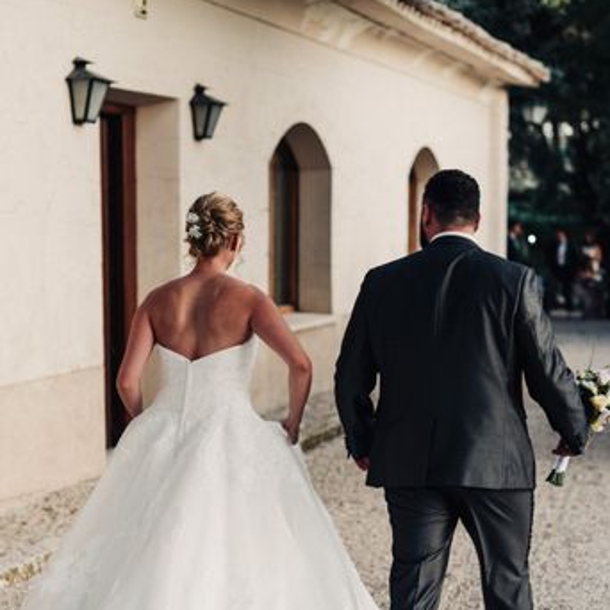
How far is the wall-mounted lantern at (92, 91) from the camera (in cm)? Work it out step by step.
Endpoints: (82, 57), (82, 126)
Physical size ≈ 42.2 cm
Apparent size = 126 − 57 = 69 px
Focal length ≈ 1500 px
Depth = focal length × physical size ÷ apparent size = 1500 × 42.2 ÷ 69 = 917.4 cm
